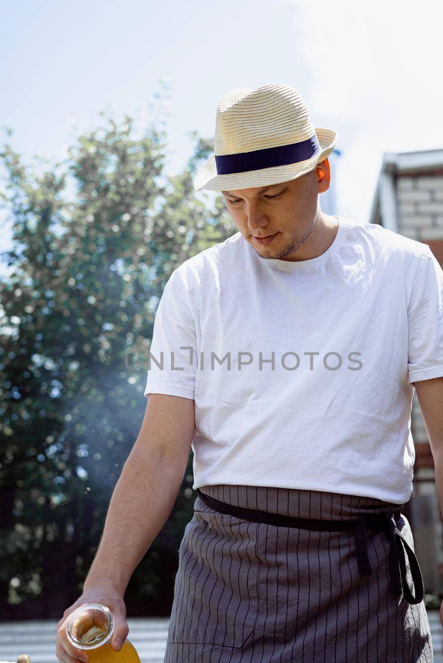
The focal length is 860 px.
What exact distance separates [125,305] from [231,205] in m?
4.84

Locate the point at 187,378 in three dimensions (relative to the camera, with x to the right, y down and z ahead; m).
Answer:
(-0.07, 0.10, 1.90)

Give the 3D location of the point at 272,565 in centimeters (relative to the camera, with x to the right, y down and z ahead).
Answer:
(10, 46, 166)

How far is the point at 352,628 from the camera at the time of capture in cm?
162

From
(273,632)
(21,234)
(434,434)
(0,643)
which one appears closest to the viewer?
(273,632)

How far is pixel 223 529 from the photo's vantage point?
1741 millimetres

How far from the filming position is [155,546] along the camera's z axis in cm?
641

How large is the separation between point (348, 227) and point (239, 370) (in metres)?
0.47

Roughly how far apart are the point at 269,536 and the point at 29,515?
17.7ft

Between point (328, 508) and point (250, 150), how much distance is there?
0.78 meters

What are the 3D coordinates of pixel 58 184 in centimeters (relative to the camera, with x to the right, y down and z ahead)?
(-138, -124, 734)

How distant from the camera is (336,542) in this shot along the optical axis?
1.68 m

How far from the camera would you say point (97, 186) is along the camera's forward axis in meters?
7.39

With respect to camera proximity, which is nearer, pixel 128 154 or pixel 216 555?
pixel 216 555

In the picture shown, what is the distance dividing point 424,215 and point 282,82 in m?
6.34

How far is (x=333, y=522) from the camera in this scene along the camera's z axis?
1.69 m

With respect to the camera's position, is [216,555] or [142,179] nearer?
[216,555]

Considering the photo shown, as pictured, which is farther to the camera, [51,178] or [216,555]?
[51,178]

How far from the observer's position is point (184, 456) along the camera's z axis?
74.4 inches

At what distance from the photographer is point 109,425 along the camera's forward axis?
644 cm

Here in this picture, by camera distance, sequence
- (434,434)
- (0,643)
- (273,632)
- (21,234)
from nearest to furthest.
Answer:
(273,632)
(434,434)
(0,643)
(21,234)

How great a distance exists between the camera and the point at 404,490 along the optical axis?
5.95 ft

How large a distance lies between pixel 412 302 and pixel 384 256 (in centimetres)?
13
